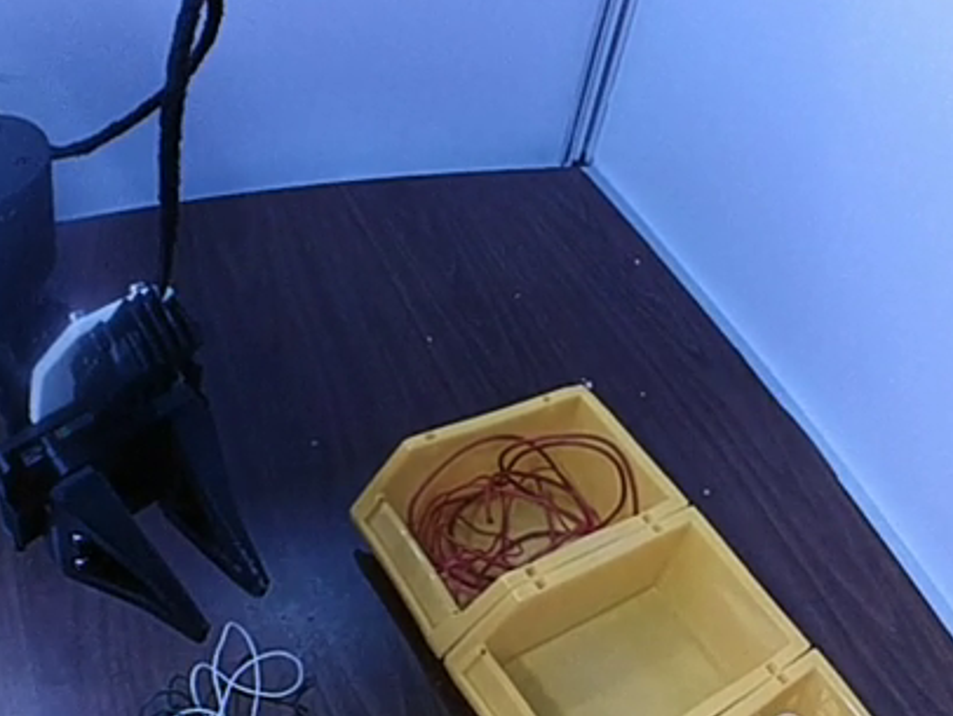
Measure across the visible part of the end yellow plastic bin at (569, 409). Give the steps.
Real size ≈ 18.1 cm
Opposite edges: (387, 572), (620, 427)
Size in pixels = √((620 - 387)² + (572 - 427)²) = 274 px
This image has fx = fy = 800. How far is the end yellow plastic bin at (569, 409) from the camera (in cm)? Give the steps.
Depth = focal length × real size / size in pixels = 800 × 18.1 / 274 = 52.8 cm
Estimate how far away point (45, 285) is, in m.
0.279
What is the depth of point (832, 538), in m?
0.629
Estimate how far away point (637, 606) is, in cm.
53.7
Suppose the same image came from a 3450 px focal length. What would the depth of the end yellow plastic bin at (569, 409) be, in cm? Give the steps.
Depth = focal length × real size / size in pixels = 3450 × 18.1 / 274 = 227.9 cm
